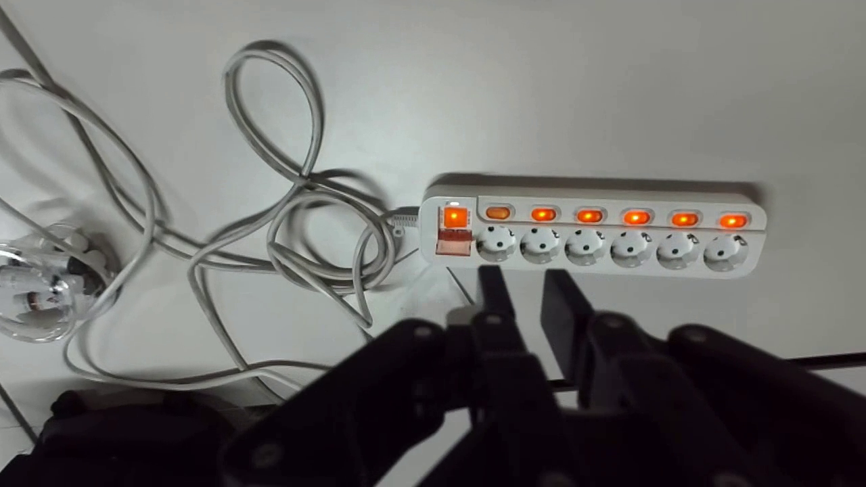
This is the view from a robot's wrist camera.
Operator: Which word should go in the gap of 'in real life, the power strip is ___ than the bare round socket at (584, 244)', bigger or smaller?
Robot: bigger
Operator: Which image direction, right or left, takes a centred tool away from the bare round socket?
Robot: left
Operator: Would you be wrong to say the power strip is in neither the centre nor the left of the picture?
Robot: no
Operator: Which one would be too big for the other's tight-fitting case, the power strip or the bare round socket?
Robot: the power strip
